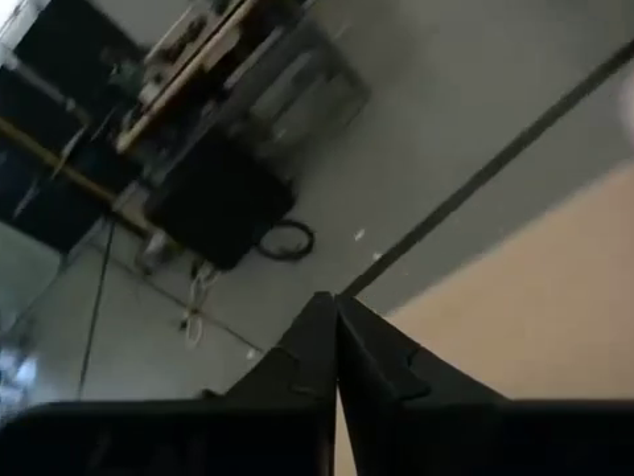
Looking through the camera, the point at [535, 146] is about 1.56 m away.
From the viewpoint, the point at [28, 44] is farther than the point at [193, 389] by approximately 1.00 m.
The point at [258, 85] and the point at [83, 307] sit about 2.35 m from each other.
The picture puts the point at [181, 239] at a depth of 2.15 m.
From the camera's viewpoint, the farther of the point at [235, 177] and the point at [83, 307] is the point at [83, 307].
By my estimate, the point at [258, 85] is 2.39 m from the camera.
